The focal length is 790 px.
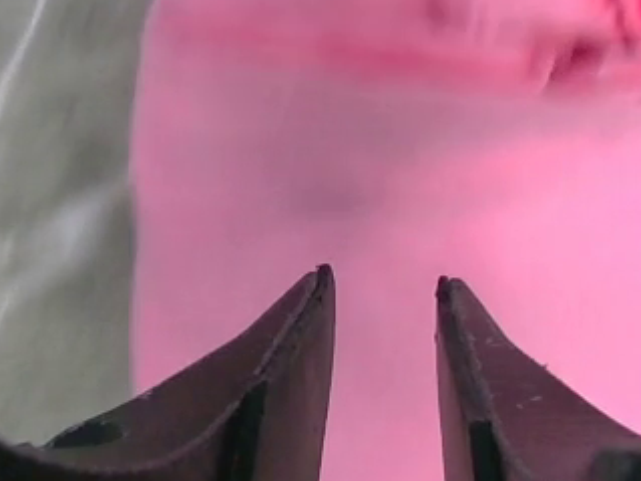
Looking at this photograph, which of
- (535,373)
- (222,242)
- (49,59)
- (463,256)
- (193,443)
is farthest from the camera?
(463,256)

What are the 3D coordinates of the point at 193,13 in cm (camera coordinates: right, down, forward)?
(-3.0, -5.5, 19.2)

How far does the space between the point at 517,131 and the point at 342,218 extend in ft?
0.191

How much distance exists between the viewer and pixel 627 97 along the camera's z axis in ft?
0.770

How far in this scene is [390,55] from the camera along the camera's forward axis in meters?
0.207

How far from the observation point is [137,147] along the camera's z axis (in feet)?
0.666

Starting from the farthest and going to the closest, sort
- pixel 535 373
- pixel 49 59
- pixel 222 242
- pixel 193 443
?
pixel 222 242 → pixel 49 59 → pixel 535 373 → pixel 193 443

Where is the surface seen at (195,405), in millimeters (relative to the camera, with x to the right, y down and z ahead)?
(-13, 18, 88)

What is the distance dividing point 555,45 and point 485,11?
0.026 meters

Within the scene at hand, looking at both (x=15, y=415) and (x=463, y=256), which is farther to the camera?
(x=463, y=256)

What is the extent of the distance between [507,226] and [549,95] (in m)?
0.043

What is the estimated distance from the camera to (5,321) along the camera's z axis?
0.208m

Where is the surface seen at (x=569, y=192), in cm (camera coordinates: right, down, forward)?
(8.0, -1.5, 24.5)

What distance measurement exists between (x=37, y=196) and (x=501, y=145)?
0.415 ft

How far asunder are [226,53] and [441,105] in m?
0.061

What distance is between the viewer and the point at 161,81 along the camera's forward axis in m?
0.198

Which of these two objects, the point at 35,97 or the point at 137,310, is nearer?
the point at 35,97

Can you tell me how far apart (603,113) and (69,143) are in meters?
0.154

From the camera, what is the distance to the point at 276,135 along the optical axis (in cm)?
20.8

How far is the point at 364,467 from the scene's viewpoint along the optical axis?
0.852ft

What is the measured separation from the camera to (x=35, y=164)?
0.645 feet

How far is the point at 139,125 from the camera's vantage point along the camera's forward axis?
0.201 metres

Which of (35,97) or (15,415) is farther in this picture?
(15,415)
